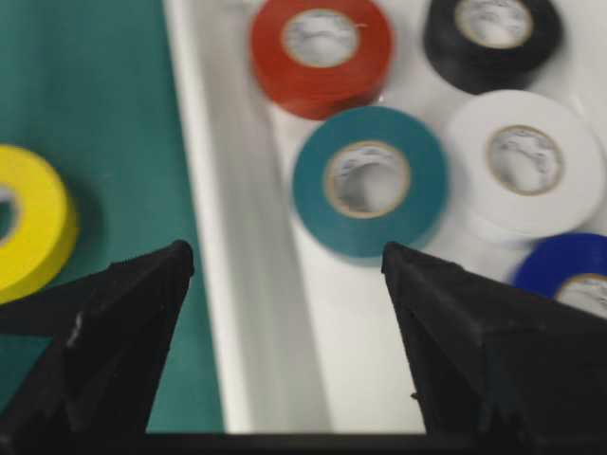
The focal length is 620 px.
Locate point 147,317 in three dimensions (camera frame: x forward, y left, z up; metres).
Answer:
(0.126, 0.031, -0.017)

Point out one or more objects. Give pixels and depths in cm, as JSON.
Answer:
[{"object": "yellow roll", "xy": [24, 232], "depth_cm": 27.7}, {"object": "teal roll", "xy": [370, 181], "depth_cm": 30.0}]

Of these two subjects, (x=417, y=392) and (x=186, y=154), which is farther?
(x=186, y=154)

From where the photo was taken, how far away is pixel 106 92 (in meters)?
0.326

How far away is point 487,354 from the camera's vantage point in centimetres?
9.4

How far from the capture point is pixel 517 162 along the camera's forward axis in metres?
0.309

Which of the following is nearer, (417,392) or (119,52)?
(417,392)

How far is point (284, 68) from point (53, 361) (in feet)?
0.800

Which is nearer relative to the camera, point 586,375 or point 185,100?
point 586,375

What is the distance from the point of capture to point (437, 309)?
117mm

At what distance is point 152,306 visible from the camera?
0.128 meters

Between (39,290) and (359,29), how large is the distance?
0.663 ft

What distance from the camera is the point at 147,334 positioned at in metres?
0.131

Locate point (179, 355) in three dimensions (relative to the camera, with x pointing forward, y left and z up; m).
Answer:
(0.277, 0.054, -0.054)

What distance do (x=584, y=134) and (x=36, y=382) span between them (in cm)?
28.2

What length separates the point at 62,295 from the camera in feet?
0.352

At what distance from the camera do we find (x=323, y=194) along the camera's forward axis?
0.282 m

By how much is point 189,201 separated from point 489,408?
228mm
